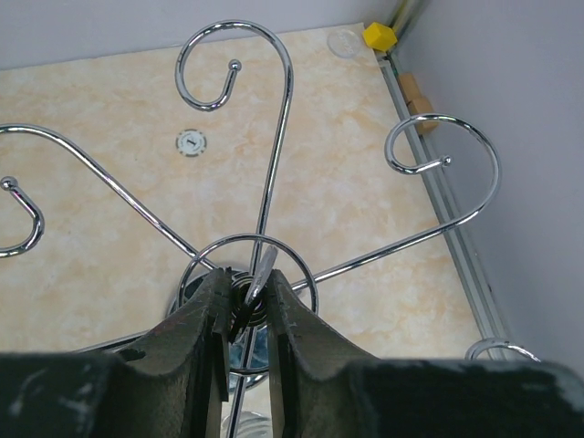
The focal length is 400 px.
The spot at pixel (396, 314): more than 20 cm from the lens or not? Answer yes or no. Yes.
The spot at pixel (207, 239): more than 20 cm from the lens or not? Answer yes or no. Yes.
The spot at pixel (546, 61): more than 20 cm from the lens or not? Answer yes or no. Yes.
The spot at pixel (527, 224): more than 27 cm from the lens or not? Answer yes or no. Yes.
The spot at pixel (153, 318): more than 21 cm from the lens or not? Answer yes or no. Yes.
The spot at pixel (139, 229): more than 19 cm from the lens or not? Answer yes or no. Yes.
